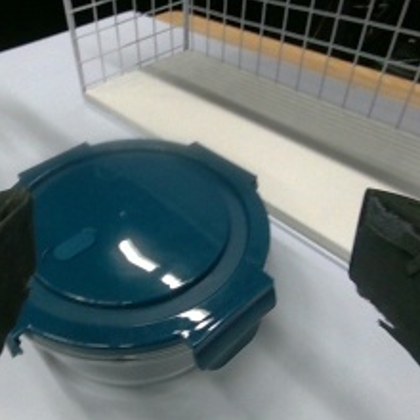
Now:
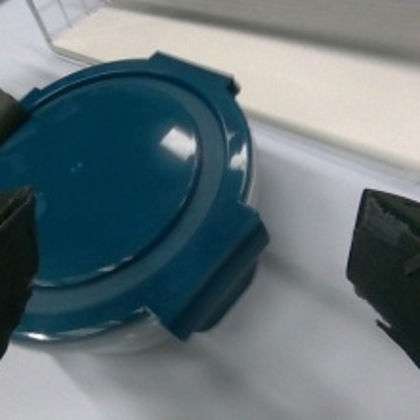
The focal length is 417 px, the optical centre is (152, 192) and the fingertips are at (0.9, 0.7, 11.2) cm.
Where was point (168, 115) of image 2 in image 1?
[203, 192]
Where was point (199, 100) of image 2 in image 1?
[228, 187]
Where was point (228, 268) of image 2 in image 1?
[245, 317]
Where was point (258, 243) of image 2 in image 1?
[268, 304]
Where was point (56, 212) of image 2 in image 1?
[101, 245]
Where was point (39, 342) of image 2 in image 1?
[62, 345]
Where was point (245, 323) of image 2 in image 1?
[234, 378]
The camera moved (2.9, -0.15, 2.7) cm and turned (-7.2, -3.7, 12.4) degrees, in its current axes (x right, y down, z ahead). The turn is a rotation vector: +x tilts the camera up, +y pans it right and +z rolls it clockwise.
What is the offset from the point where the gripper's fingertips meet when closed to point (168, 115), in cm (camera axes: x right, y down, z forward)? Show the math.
In image 1: (203, 192)
Lens distortion: small
With the camera's turn undone = (203, 192) rotated by (7.2, 3.7, -12.4) degrees = (224, 125)
Parallax in x = 224 - 168 = 56 px
Pixels from centre = 224 - 152 = 72 px
Depth = (focal length * move right - pixels from centre * move ahead) / parallax = (417 * 2.9 - 72 * 2.7) / 56 = (1209.3 - 194.4) / 56 = 1014.9 / 56 = 18.1 cm
Right of the camera = (x - centre x) * depth / focal length = (168 - 152) * 18.1 / 417 = 0.7 cm
Down from the camera = (y - centre y) * depth / focal length = (115 - 192) * 18.1 / 417 = -3.3 cm
Offset = (right, down, depth) - fingertips = (0.7, -3.3, 18.1) - (0.9, 0.7, 11.2) = (-0.2, -4.0, 6.9) cm
Between the fingers? no
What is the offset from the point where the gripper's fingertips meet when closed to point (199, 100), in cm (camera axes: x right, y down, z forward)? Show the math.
In image 1: (228, 187)
Lens distortion: small
With the camera's turn undone = (228, 187) rotated by (7.2, 3.7, -12.4) degrees = (248, 115)
Parallax in x = 248 - 199 = 49 px
Pixels from centre = 248 - 152 = 96 px
Depth = (focal length * move right - pixels from centre * move ahead) / parallax = (417 * 2.9 - 96 * 2.7) / 49 = (1209.3 - 259.2) / 49 = 950.1 / 49 = 19.4 cm
Right of the camera = (x - centre x) * depth / focal length = (199 - 152) * 19.4 / 417 = 2.2 cm
Down from the camera = (y - centre y) * depth / focal length = (100 - 192) * 19.4 / 417 = -4.3 cm
Offset = (right, down, depth) - fingertips = (2.2, -4.3, 19.4) - (0.9, 0.7, 11.2) = (1.3, -5.0, 8.2) cm
Between the fingers? no
